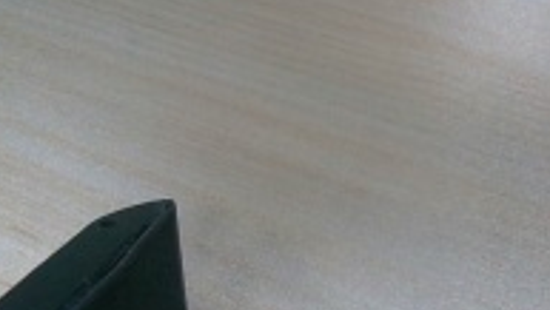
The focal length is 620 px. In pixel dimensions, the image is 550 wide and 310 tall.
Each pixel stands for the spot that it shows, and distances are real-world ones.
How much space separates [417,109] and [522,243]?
0.04 meters

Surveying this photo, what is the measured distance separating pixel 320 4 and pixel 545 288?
84 millimetres

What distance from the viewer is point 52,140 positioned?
13.7 cm

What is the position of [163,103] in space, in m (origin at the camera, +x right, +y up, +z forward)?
(-0.023, 0.011, 0.138)

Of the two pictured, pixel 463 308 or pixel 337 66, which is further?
pixel 337 66

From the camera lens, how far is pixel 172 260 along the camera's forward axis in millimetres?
89

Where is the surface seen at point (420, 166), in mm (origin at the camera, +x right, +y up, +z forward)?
(29, -2, 120)

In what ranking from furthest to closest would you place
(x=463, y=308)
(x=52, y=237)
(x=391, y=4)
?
1. (x=391, y=4)
2. (x=52, y=237)
3. (x=463, y=308)

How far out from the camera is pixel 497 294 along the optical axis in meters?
0.10

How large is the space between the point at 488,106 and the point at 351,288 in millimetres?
49

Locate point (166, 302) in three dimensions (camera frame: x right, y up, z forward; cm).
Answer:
(-1.4, -2.0, 8.7)

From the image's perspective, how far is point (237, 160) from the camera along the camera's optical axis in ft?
0.42

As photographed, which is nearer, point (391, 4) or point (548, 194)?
point (548, 194)

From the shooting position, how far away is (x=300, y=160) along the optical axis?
0.12 meters

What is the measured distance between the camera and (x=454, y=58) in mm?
134

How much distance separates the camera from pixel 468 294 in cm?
10.4

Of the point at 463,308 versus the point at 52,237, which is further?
the point at 52,237

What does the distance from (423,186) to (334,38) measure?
4.3 centimetres

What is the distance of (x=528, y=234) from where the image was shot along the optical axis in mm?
108

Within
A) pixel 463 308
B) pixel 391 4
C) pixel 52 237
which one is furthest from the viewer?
pixel 391 4

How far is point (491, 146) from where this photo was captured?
0.12m

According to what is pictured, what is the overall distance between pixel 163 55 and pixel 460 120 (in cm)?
6.7

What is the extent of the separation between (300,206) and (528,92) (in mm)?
54
